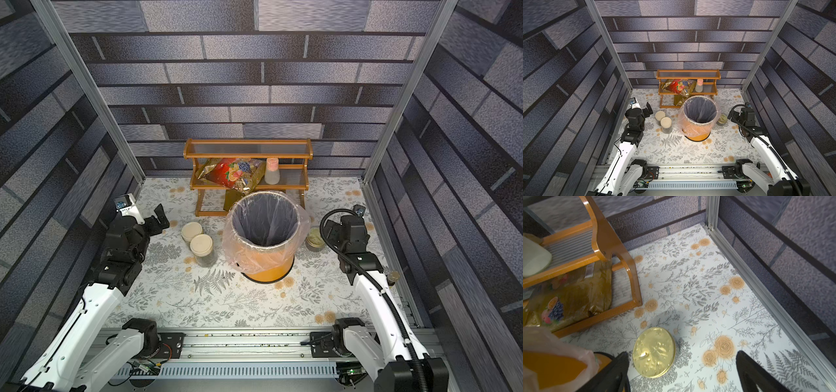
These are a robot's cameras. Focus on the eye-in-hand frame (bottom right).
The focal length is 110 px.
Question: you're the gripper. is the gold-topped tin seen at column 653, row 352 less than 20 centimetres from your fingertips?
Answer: Yes

